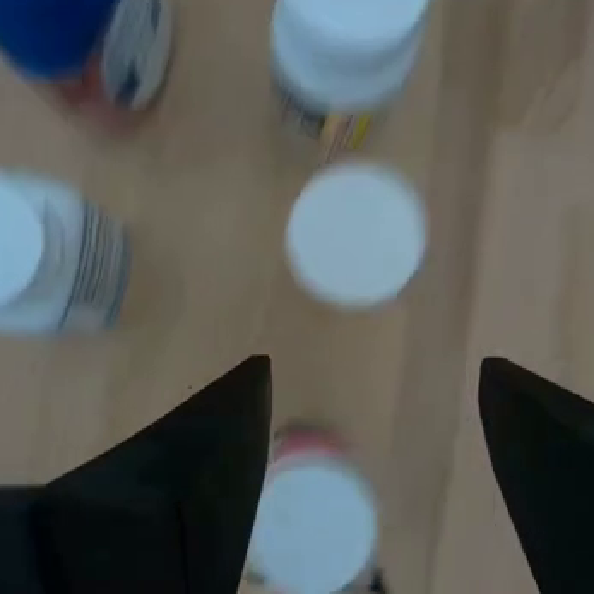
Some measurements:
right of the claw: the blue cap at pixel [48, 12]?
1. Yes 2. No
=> 2. No
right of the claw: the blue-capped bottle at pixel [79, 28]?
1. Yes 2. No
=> 2. No
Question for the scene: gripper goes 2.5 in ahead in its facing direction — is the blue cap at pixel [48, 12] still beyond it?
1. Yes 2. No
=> 1. Yes
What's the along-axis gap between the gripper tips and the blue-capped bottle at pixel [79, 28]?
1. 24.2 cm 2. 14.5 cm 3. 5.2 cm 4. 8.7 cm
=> 4. 8.7 cm
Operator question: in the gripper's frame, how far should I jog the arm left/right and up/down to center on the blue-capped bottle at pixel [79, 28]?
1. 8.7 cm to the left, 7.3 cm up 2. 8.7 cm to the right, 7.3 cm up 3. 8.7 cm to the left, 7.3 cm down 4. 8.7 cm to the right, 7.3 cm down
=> 1. 8.7 cm to the left, 7.3 cm up
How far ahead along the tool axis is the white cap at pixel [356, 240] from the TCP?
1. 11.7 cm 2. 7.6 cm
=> 2. 7.6 cm
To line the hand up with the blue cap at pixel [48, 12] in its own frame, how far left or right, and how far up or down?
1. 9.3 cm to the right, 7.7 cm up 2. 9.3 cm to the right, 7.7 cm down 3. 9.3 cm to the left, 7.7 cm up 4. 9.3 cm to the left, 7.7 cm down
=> 3. 9.3 cm to the left, 7.7 cm up
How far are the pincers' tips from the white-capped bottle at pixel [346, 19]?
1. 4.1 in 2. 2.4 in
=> 1. 4.1 in
